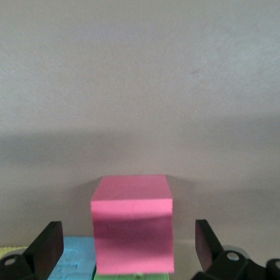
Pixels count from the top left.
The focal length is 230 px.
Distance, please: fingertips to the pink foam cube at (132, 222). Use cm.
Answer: 0.2 centimetres
